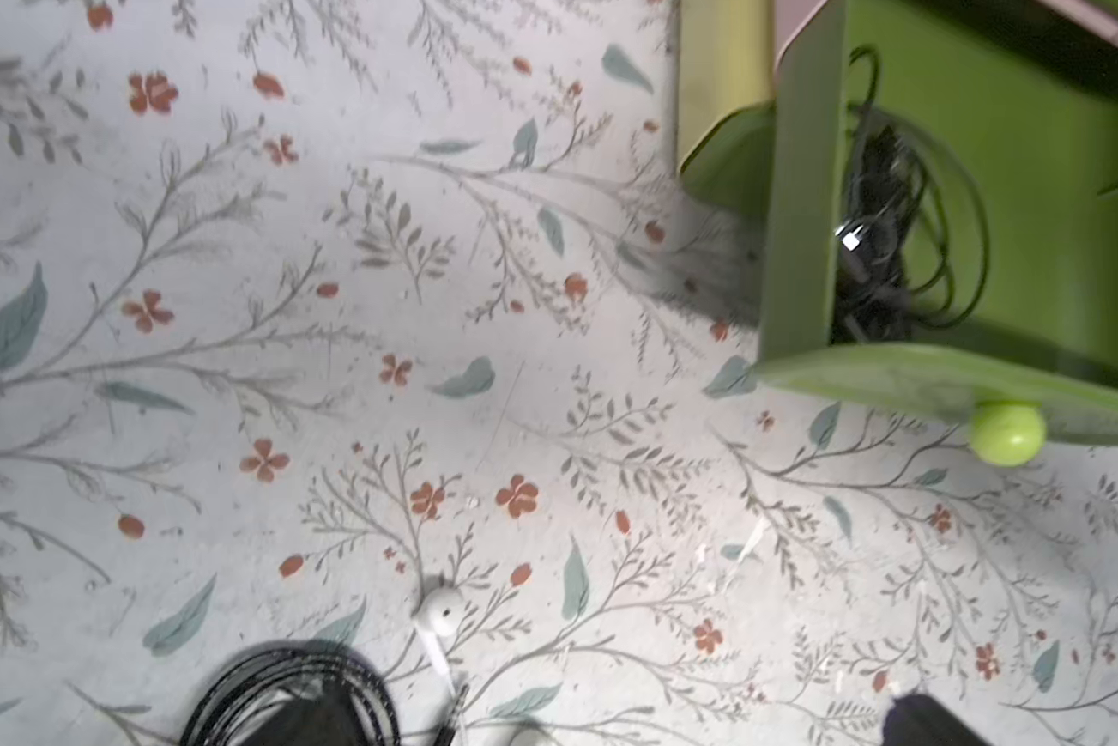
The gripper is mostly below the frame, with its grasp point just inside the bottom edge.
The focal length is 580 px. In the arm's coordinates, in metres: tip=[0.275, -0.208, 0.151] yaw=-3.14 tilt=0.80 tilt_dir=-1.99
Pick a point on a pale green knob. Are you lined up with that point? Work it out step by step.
Pale green knob: pixel (1006, 433)
Where the gripper would land, going straight down: (463, 627)
Offset right in the picture ≈ 0.169 m
Offset up in the picture ≈ 0.064 m
Picture right, in the arm's axes = (cos(yaw), sin(yaw)) = (cos(-3.14), sin(-3.14)) = (-1.000, -0.002)
Picture up, in the arm's axes = (-sin(yaw), cos(yaw)) = (0.002, -1.000)
Move = offset right * picture right + offset up * picture up = 0.169 * (-1.000, -0.002) + 0.064 * (0.002, -1.000) = (-0.169, -0.064) m
Goal = tip + move = (0.275, -0.208) + (-0.169, -0.064) = (0.106, -0.272) m
Length of the move = sqrt((-0.169)^2 + (-0.064)^2) = 0.181 m
Lined up (within 0.02 m)? 0.181 >= 0.02, so no
